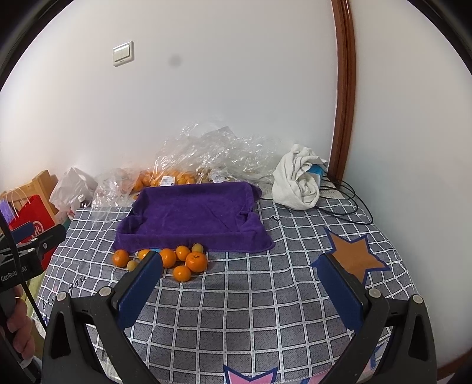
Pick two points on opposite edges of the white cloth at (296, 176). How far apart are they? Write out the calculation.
Real size ≈ 13.1 cm
Endpoints: (274, 170), (316, 183)
Size in pixels = √((316 - 274)² + (183 - 170)²) = 44 px
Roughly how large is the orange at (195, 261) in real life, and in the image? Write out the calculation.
Real size ≈ 4.1 cm
Endpoints: (186, 258), (207, 265)
Size in pixels = √((207 - 186)² + (265 - 258)²) = 22 px
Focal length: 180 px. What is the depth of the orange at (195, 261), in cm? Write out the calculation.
Distance from the camera = focal length × real size / size in pixels = 180 × 4.1 / 22 = 33.5 cm
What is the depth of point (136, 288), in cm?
7.3
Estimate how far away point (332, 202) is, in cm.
50.1
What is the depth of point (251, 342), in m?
0.218
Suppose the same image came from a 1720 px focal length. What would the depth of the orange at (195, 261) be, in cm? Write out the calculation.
Distance from the camera = focal length × real size / size in pixels = 1720 × 4.1 / 22 = 320.5 cm
